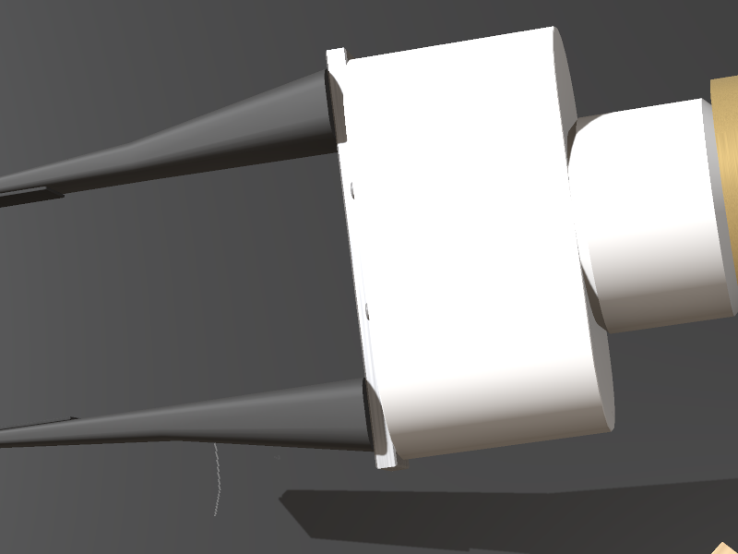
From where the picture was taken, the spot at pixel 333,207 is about 0.885m away.
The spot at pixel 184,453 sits 0.847m from the camera.
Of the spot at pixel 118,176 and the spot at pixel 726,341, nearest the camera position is the spot at pixel 118,176.
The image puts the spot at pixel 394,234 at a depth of 0.684m.
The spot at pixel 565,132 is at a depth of 0.686m.
